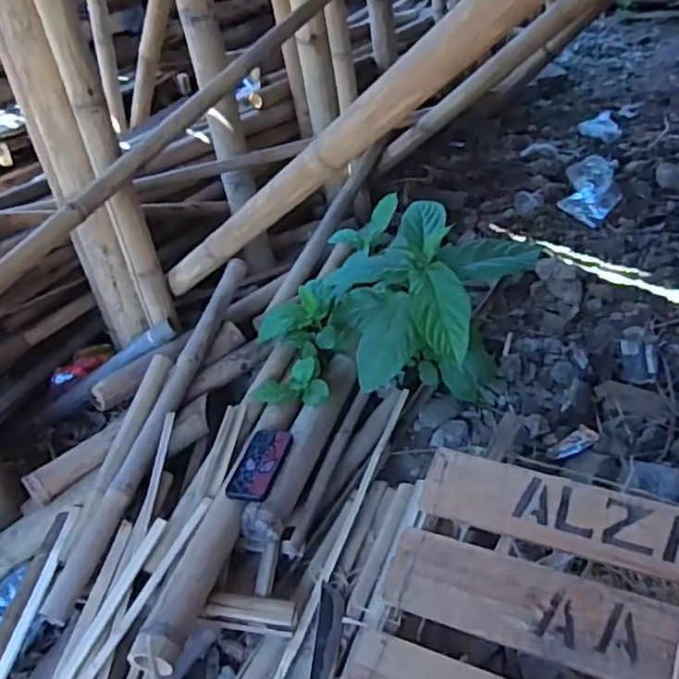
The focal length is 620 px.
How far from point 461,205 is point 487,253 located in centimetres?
91.3

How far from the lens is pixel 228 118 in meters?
1.634

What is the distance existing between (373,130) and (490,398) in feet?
2.410

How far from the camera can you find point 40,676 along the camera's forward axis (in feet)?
3.330

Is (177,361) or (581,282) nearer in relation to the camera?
(177,361)

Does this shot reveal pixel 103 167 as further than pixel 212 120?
No

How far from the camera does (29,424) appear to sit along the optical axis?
1513 mm

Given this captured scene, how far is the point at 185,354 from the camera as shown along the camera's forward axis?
4.495ft

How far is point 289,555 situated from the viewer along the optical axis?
1.097m

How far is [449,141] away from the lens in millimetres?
2558

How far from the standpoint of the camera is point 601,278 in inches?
66.55

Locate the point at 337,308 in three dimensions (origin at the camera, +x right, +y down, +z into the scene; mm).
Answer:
(-5, -72, 1455)

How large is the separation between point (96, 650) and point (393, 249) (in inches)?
38.16

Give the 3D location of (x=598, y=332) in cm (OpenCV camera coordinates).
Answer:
(64.7, -1.7, 155.2)

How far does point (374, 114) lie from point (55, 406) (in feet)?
3.528

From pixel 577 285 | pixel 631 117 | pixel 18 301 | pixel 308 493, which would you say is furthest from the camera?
pixel 631 117

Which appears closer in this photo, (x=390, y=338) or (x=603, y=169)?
(x=390, y=338)

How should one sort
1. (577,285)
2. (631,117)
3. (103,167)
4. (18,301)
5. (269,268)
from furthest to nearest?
(631,117), (269,268), (577,285), (18,301), (103,167)

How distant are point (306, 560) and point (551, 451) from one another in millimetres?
564

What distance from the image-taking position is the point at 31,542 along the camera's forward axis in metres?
1.166

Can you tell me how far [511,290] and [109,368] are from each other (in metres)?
1.063

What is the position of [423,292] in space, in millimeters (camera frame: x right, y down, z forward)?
(163, -91, 1214)

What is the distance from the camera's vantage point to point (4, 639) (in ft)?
3.358
